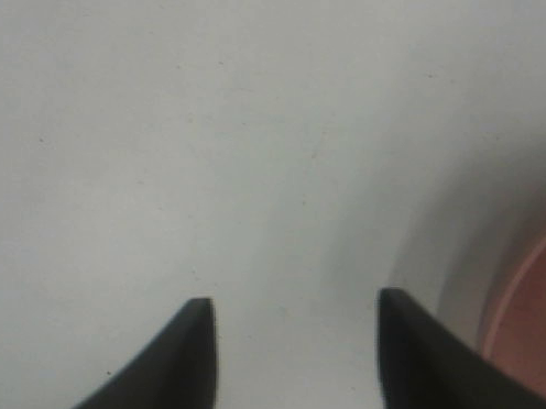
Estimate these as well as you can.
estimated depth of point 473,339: 24.1 centimeters.
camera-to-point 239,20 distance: 24.1 centimeters.
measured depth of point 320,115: 24.1 centimeters.
